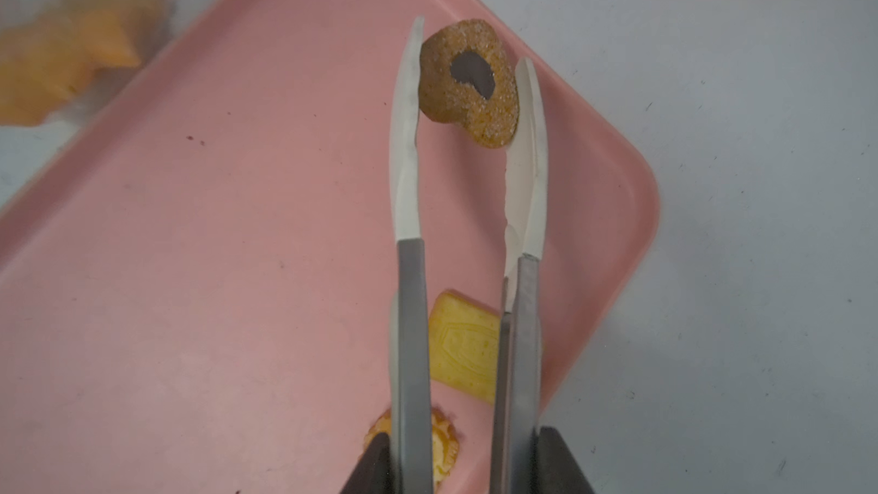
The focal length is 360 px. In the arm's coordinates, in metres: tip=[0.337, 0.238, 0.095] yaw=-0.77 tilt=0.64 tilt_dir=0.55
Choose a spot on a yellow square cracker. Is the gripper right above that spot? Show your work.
Yellow square cracker: at (464, 347)
Going straight down, the gripper lands at: (456, 456)
Gap right in the image ≈ 0.018 m
Gap up in the image ≈ 0.020 m
Image right, in the arm's axes = (cos(yaw), sin(yaw)) = (cos(-0.77), sin(-0.77)) = (0.718, -0.696)
Image up, in the arm's axes = (-sin(yaw), cos(yaw)) = (0.696, 0.718)
Move = gap right × image right + gap up × image up = 0.018 × (0.718, -0.696) + 0.020 × (0.696, 0.718) = (0.027, 0.002) m
New position = tip + move = (0.337, 0.238) + (0.027, 0.002) = (0.364, 0.240) m
Length of the move = √(0.027² + 0.002²) = 0.027 m
Lined up (within 0.02 m)? 0.027 ≥ 0.02, so no
